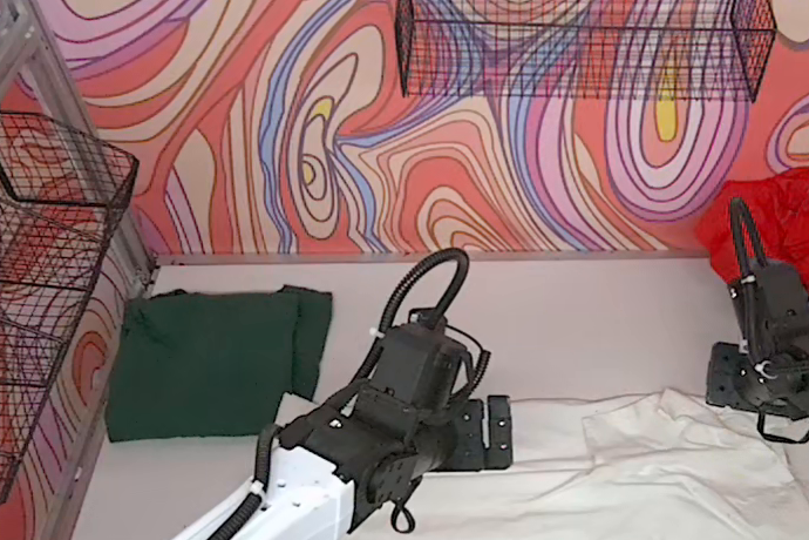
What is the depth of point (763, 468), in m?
1.002
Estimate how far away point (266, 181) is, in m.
1.193
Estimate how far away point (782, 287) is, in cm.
77.6
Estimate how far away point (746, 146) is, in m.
1.162
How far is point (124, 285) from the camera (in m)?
1.259
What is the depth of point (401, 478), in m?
0.631
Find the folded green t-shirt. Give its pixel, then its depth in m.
(172, 373), 1.087 m
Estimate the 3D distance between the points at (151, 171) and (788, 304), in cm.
86.5
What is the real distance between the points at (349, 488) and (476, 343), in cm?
22.1
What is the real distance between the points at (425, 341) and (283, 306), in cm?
55.8
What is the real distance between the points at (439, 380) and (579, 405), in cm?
41.5
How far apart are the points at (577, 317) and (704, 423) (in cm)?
32.6
